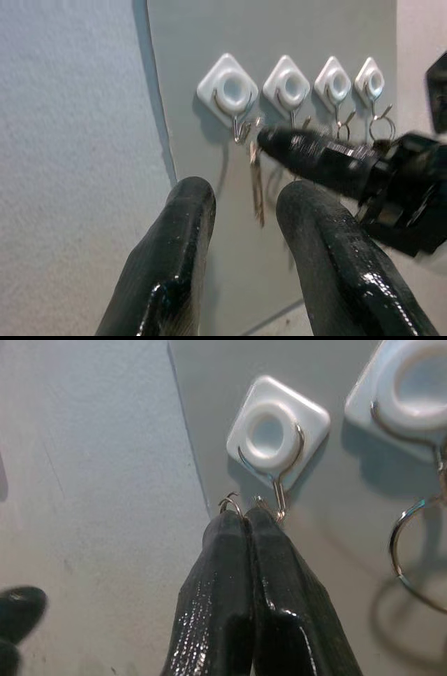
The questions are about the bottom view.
<question>Where along the depth axis is the hook near (279,498), counting from the camera? [cm]</question>
<answer>approx. 11.9 cm</answer>
<question>Tell me how far into the scene point (379,362) sits, measured from the camera. [cm]</question>
<answer>approx. 8.2 cm</answer>
<question>is point (370,473) closer than 21 cm to the camera
Write 1 for yes and 0 for no.</question>
<answer>1</answer>
<question>Figure out whether point (182,358) or point (145,377) is nearer the camera.</question>
<answer>point (182,358)</answer>
<question>What's the z-distance of point (205,567) from the camera? [cm]</question>
<answer>approx. 6.5 cm</answer>
<question>depth of point (76,586)
[cm]</question>
<answer>approx. 30.0 cm</answer>
